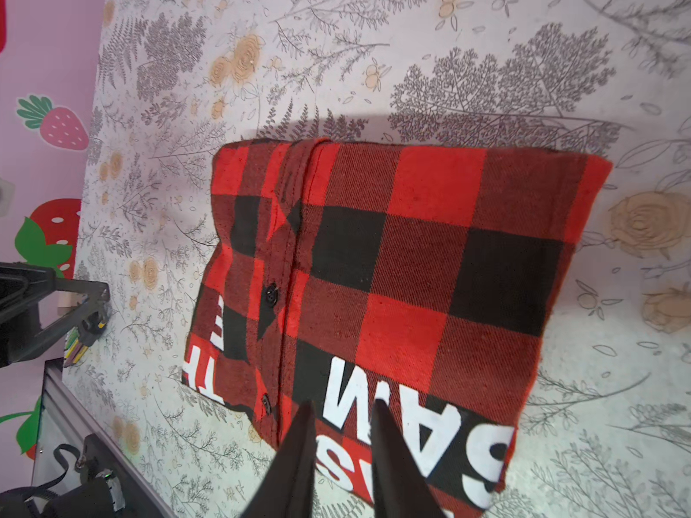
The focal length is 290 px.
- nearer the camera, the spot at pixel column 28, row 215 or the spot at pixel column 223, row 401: The spot at pixel column 223, row 401
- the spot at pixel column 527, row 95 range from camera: 166 millimeters
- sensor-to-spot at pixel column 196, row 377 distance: 238 millimeters
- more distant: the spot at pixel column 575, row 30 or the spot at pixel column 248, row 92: The spot at pixel column 248, row 92
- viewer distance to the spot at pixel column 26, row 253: 486 millimeters
